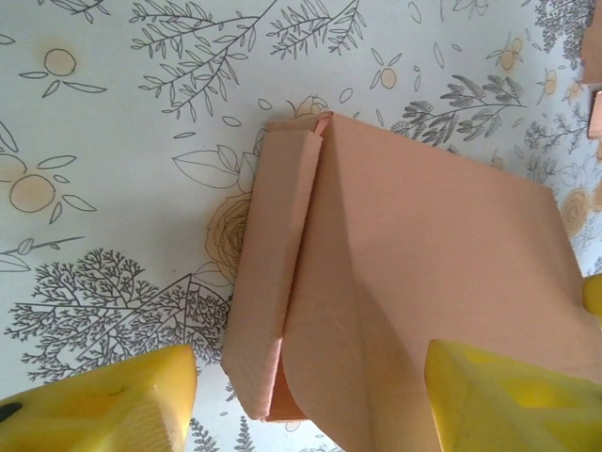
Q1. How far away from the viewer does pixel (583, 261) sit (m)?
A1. 0.303 meters

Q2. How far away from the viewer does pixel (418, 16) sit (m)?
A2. 0.175 meters

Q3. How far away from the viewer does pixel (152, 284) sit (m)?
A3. 0.141 meters

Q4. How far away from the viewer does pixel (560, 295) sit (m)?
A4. 0.153 meters

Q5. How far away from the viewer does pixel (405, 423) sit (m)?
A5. 0.093 meters

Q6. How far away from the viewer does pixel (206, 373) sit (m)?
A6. 0.159 meters

